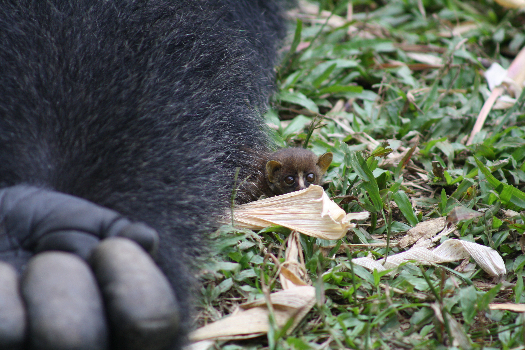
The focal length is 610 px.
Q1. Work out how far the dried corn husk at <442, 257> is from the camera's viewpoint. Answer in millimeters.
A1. Roughly 578 mm from the viewpoint.

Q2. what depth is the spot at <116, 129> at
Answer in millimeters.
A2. 500 mm, roughly.

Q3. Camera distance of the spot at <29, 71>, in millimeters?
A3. About 509 mm from the camera.

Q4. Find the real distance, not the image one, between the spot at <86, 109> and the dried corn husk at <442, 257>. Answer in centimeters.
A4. My estimate is 34.9 cm.

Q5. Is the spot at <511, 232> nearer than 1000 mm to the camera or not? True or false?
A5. True.

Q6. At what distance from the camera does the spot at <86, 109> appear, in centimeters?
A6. That's 50.3 cm.

